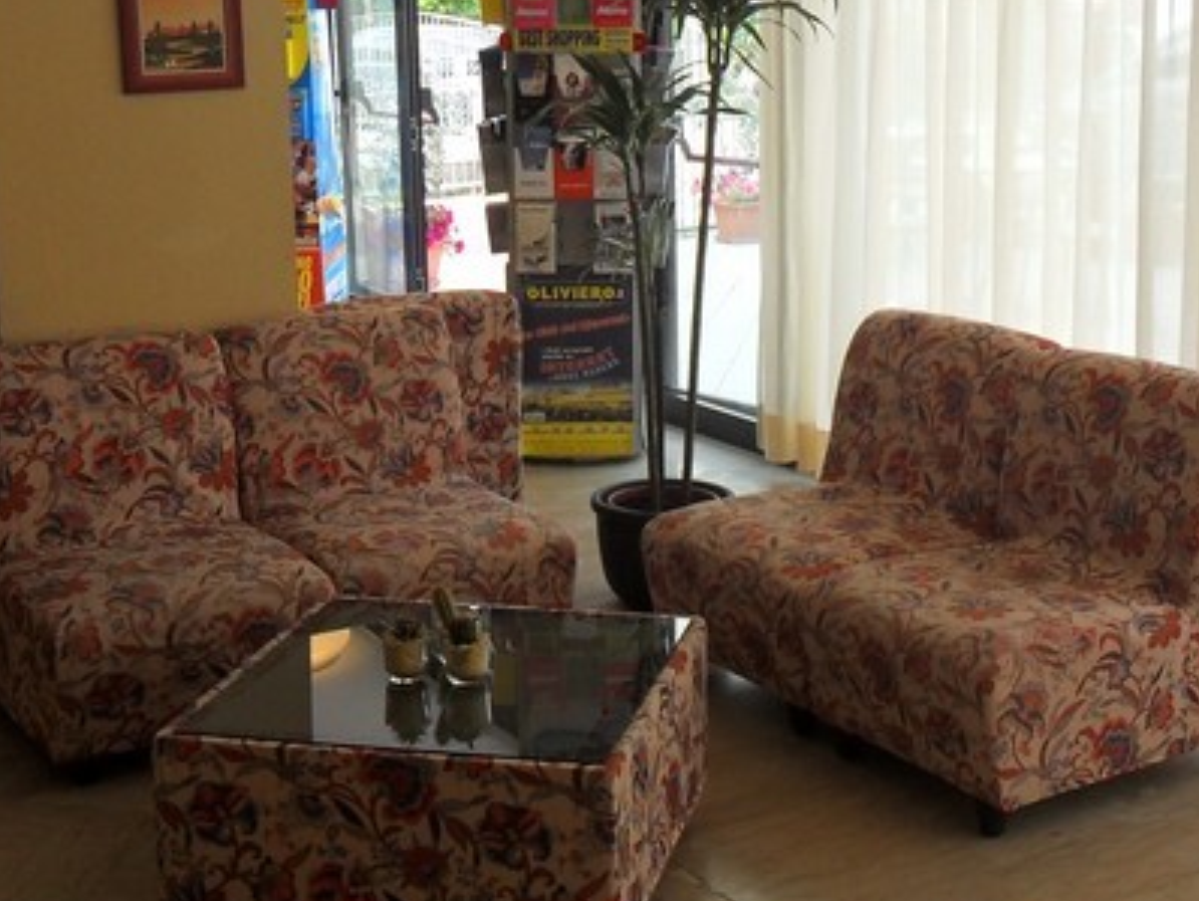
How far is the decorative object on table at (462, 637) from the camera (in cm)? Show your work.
Opposite edges: (447, 590), (458, 686)
True span ≈ 16.4 cm
Span in pixels = √((458 - 447)² + (686 - 590)²) = 97 px
Focal length ≈ 1880 px
Depth = focal length × true span / span in pixels = 1880 × 16.4 / 97 = 317.9 cm
